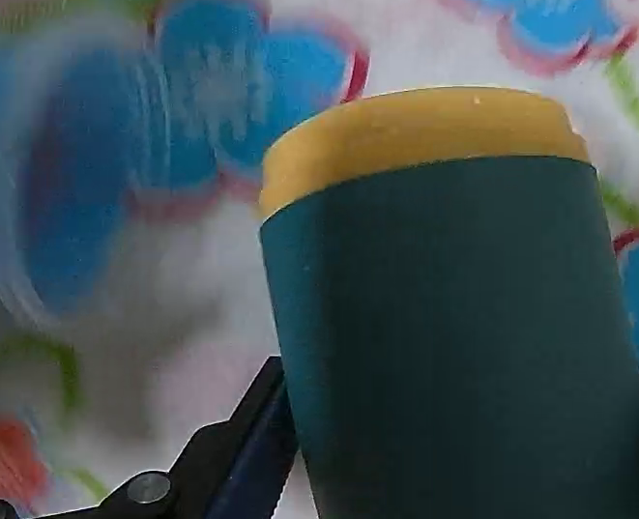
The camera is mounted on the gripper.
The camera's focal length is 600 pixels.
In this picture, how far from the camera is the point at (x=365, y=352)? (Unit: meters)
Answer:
0.086
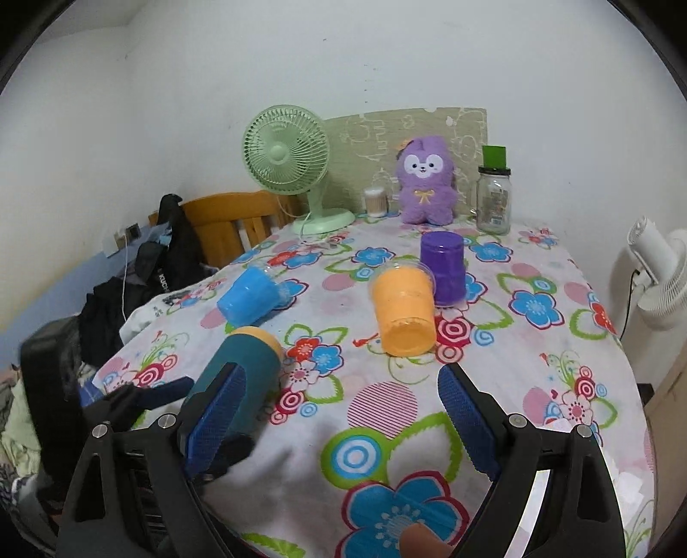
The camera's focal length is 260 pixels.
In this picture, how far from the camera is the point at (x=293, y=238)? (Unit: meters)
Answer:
0.617
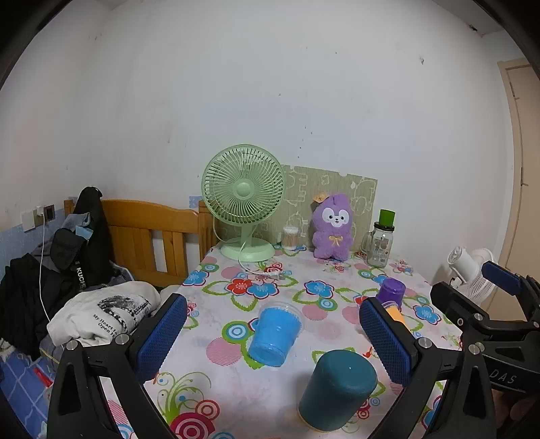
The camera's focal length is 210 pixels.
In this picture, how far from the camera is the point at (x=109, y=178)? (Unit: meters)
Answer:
0.700
